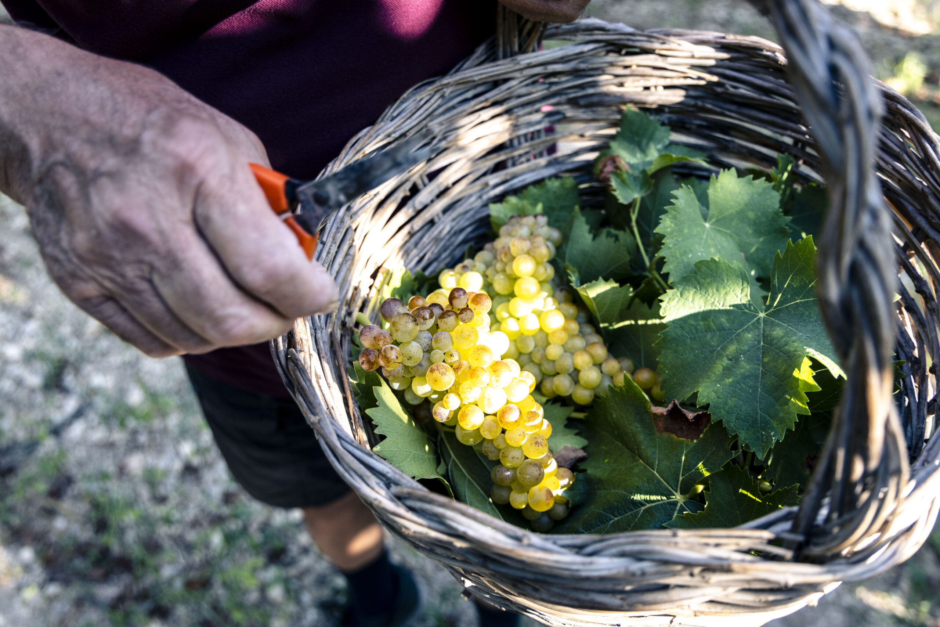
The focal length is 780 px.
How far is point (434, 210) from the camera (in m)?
0.567
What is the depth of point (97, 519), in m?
0.871
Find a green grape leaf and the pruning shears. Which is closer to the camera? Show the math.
Green grape leaf: at (746, 345), depth ≈ 48.6 cm
Pruning shears: at (335, 187), depth ≈ 40.0 cm
Compare the depths: 40.0 < 48.6
Closer to the camera: pruning shears
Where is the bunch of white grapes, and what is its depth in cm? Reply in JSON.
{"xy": [497, 362], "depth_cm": 46.8}
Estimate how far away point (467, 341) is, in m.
0.473
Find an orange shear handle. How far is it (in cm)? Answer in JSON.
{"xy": [283, 204], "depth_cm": 40.4}
